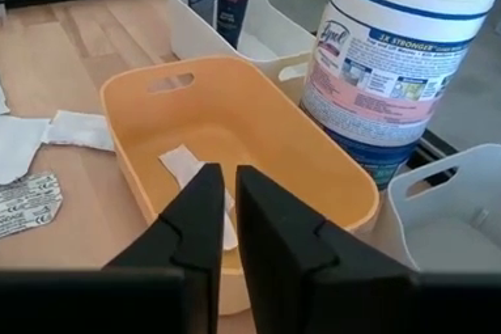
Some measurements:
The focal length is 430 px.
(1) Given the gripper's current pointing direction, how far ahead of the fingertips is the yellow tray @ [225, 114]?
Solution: Ignoring sideways offset, the yellow tray @ [225, 114] is ahead of the fingertips along the gripper's pointing direction by 29.4 cm.
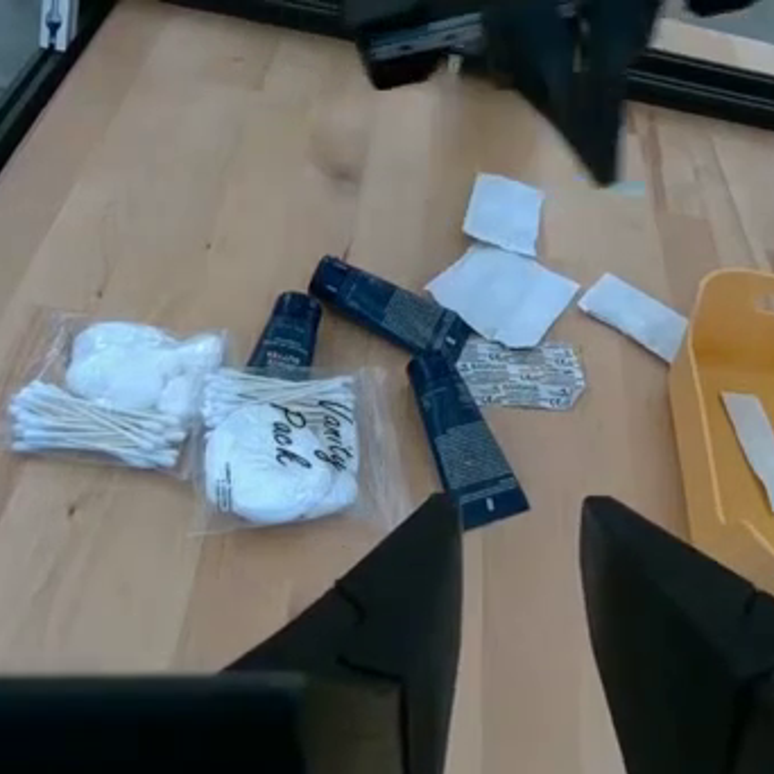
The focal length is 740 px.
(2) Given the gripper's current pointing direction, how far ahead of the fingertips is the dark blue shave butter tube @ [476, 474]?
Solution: Ignoring sideways offset, the dark blue shave butter tube @ [476, 474] is ahead of the fingertips along the gripper's pointing direction by 26.7 cm.
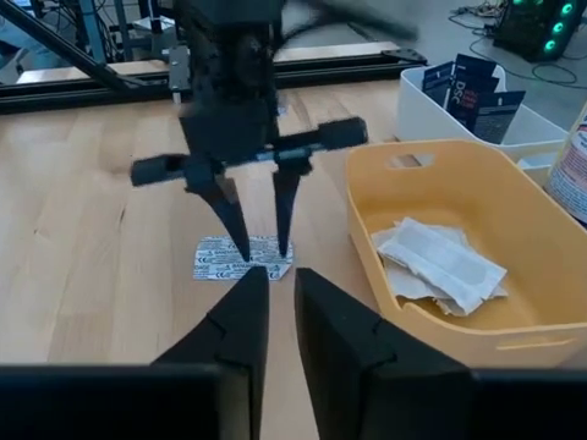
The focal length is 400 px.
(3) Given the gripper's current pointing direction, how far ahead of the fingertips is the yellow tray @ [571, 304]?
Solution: Ignoring sideways offset, the yellow tray @ [571, 304] is ahead of the fingertips along the gripper's pointing direction by 14.9 cm.
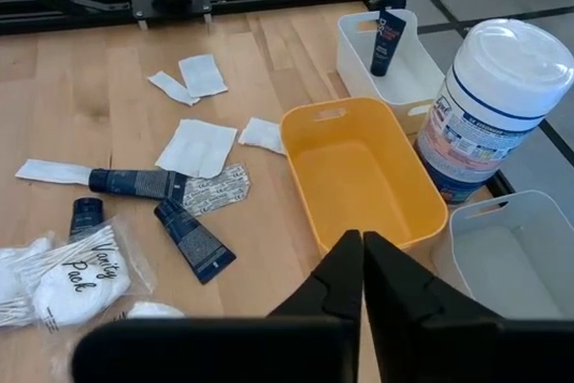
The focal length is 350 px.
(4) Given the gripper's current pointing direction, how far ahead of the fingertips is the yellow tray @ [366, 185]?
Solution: Ignoring sideways offset, the yellow tray @ [366, 185] is ahead of the fingertips along the gripper's pointing direction by 34.6 cm.
